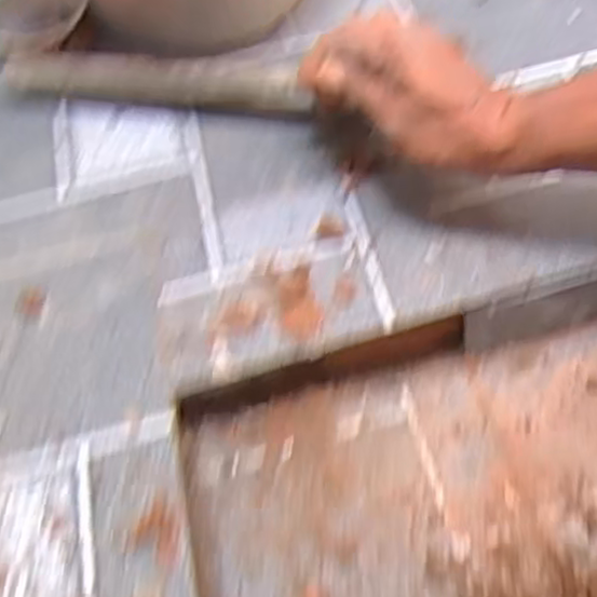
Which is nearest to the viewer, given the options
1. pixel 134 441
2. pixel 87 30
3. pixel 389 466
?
pixel 134 441

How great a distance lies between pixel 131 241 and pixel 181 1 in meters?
0.215

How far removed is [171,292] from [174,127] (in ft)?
0.489

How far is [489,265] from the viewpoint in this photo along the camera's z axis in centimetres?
49.7

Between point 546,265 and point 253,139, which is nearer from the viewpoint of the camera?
point 546,265

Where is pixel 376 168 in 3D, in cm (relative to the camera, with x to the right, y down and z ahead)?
(5.6, -9.4, 54.5)

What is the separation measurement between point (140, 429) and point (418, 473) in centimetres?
18.4

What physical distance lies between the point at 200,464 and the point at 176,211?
0.179 m

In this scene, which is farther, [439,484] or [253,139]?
[253,139]

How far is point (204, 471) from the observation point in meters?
0.554

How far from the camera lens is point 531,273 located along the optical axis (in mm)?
495

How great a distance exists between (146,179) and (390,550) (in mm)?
316

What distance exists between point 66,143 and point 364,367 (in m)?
0.297

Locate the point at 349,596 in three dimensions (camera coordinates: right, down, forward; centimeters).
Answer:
(3.3, 18.3, 49.4)

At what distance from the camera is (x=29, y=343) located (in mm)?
530

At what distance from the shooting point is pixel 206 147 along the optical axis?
580 millimetres

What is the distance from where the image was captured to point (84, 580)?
448mm

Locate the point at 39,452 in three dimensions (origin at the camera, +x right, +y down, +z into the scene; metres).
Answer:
(-0.152, 0.090, 0.491)

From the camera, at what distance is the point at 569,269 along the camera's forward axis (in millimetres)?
494

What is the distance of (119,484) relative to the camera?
1.550 ft

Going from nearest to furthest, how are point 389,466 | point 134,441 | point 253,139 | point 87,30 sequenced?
point 134,441 < point 389,466 < point 253,139 < point 87,30

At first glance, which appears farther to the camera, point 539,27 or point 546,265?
point 539,27

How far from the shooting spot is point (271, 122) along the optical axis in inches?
23.37
